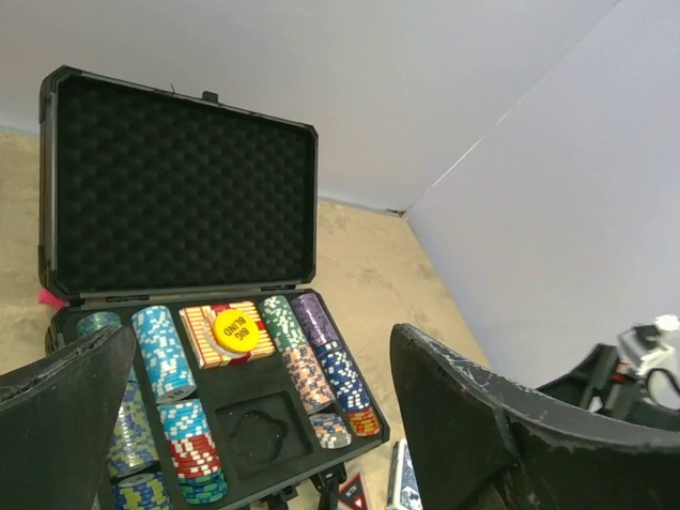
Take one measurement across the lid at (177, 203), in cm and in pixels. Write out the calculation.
Real size ≈ 20.8 cm
Edge pixels: (177, 292), (179, 95)
Apparent size = √((179 - 177)² + (292 - 95)²) = 197 px
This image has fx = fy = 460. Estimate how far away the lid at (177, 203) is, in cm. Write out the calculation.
Distance = focal length × real size / apparent size = 460 × 20.8 / 197 = 48.6 cm
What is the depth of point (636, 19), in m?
0.73
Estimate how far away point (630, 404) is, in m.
0.42
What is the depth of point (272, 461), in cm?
43.8
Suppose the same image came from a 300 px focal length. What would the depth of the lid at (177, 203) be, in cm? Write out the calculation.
Distance = focal length × real size / apparent size = 300 × 20.8 / 197 = 31.7 cm
